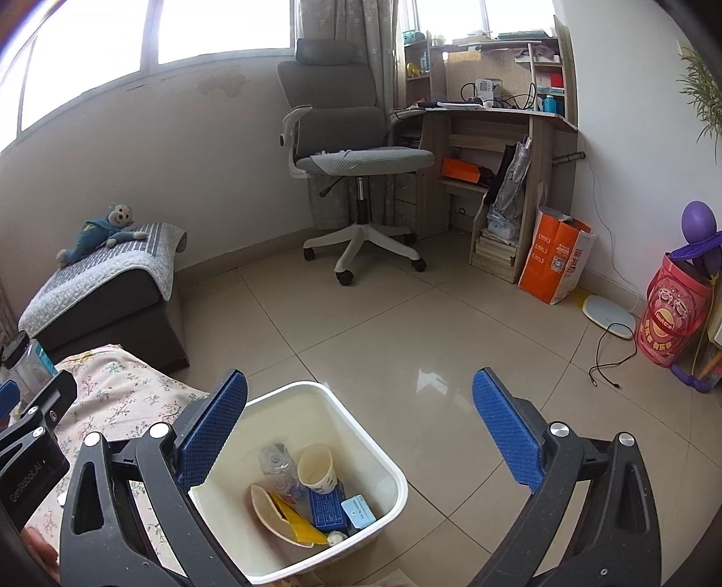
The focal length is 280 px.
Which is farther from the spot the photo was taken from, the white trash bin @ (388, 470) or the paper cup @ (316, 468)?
I think the paper cup.
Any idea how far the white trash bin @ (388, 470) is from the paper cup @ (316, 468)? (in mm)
Best guess: 203 mm.
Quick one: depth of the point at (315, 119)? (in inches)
The depth is 39.0 in.
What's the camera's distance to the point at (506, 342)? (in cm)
About 76.6 cm.
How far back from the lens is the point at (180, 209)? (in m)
Roughly 1.024 m from the viewpoint.
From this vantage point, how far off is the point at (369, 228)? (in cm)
It's roughly 121.2 cm from the lens.
